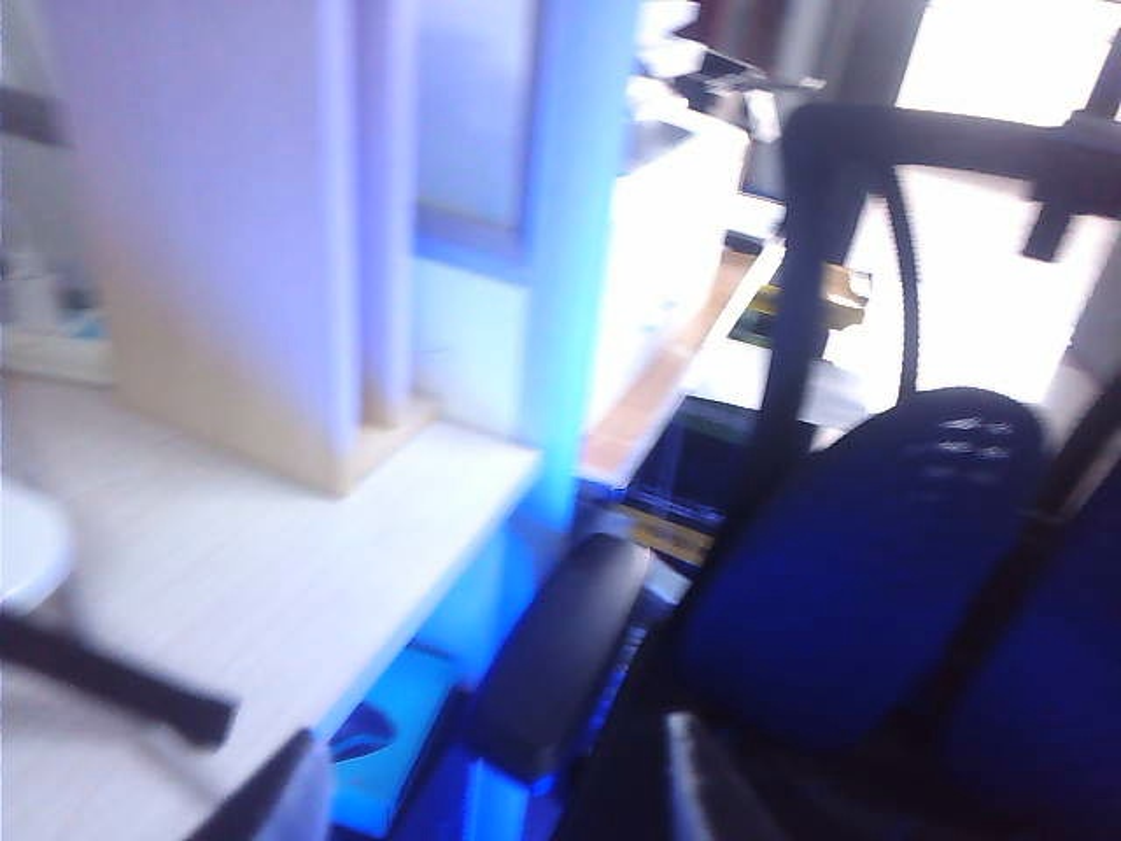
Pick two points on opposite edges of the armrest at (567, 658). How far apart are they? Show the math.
True size ~ 7.3 cm
Edge pixels: (513, 631), (604, 676)
Size in the image = sqrt((604 - 513)**2 + (676 - 631)**2) = 102 px
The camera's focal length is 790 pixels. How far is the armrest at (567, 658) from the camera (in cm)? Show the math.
Distance from the camera = focal length * true size / size in the image = 790 * 7.3 / 102 = 56.5 cm
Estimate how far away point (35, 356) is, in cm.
59.4
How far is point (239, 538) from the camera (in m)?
0.491
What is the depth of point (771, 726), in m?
0.746
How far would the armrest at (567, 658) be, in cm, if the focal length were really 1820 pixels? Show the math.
Distance from the camera = focal length * true size / size in the image = 1820 * 7.3 / 102 = 130.3 cm
